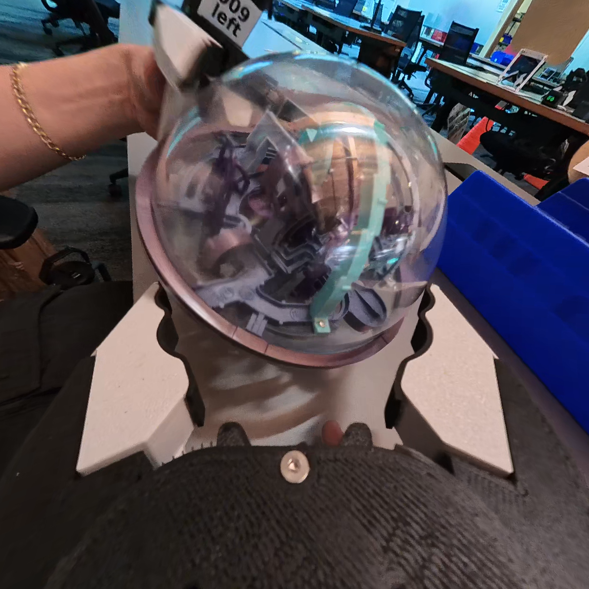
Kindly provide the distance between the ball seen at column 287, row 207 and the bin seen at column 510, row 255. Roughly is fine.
24 centimetres

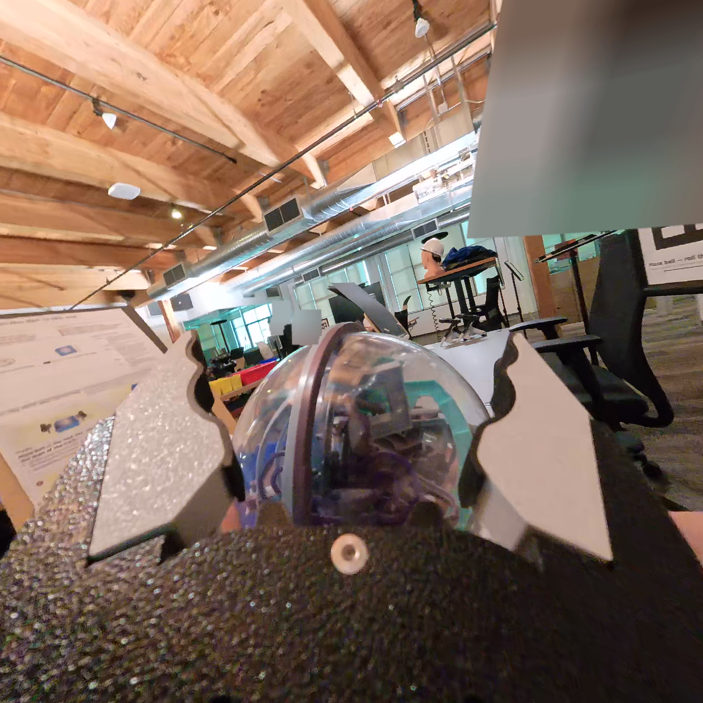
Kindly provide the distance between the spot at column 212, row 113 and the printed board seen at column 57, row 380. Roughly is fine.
329 centimetres

